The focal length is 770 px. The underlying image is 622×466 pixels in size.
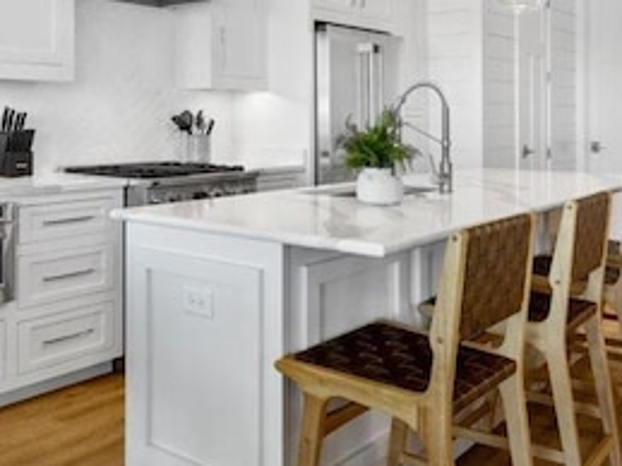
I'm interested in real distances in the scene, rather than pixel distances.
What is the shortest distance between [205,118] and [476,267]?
330 cm

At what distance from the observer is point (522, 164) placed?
6.13 metres

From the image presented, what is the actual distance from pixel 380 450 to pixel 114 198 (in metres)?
1.79

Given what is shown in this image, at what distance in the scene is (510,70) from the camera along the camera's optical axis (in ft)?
19.1

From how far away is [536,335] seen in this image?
2306mm

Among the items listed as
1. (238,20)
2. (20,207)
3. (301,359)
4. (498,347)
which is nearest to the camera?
(301,359)

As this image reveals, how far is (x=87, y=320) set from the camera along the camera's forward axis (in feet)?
11.8

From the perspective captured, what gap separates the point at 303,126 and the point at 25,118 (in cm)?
167

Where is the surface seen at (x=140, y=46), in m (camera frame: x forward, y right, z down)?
(4.32, -0.98, -1.07)

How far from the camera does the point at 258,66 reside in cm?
467

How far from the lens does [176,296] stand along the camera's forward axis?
2266mm

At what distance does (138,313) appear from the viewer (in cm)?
236

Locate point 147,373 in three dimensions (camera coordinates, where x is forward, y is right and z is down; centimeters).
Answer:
(237, -49, 41)

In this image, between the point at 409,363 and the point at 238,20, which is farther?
the point at 238,20

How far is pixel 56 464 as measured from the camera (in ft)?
9.26

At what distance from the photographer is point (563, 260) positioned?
2.24 metres

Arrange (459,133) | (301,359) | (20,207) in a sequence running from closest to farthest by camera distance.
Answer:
1. (301,359)
2. (20,207)
3. (459,133)

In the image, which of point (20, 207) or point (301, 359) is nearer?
point (301, 359)

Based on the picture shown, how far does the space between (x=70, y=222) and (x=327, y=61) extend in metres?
2.00

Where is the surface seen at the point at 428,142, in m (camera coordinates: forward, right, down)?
(5.72, 0.88, -0.68)

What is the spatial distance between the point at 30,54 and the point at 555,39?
472 cm

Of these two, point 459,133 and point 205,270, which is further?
point 459,133

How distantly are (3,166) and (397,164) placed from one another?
196 centimetres
